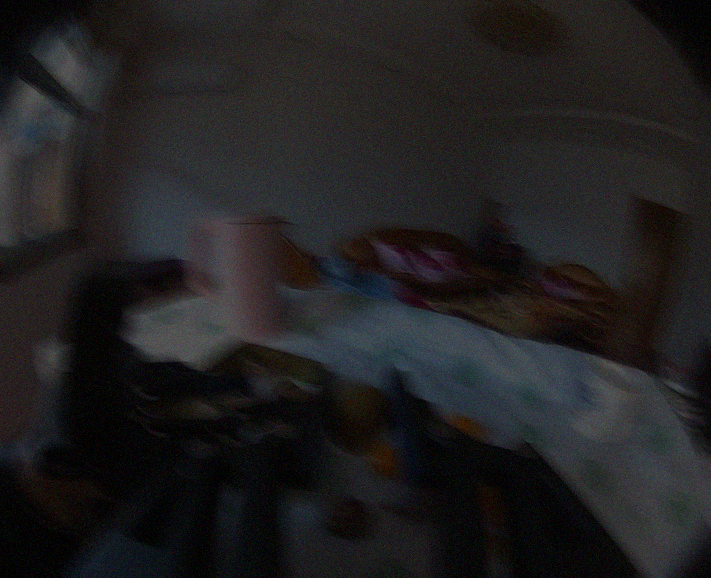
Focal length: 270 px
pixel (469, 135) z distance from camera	347cm.
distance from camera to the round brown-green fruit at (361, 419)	10cm.
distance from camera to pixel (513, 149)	356cm.
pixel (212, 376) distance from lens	18cm.
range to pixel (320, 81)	215cm.
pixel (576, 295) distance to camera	256cm.
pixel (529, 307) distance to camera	185cm.
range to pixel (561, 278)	277cm.
